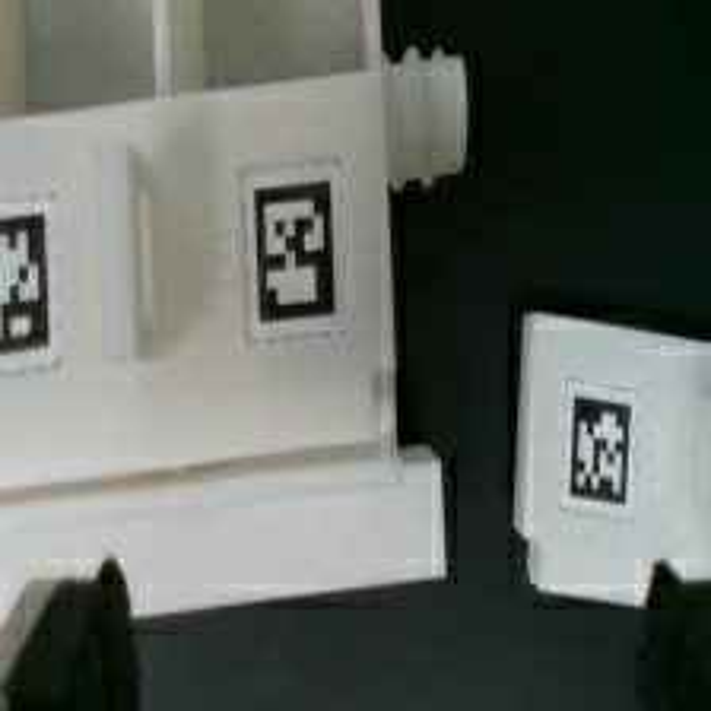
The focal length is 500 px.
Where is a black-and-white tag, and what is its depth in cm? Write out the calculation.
Pixel: (601, 430)
Edge pixels: (567, 449), (636, 452)
Apparent size = √((636 - 567)² + (452 - 449)²) = 69 px
Real size ≈ 2.4 cm
Depth = focal length × real size / apparent size = 500 × 2.4 / 69 = 17.4 cm
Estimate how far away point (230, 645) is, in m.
0.185
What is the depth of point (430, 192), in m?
0.187
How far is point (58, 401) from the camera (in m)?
0.128
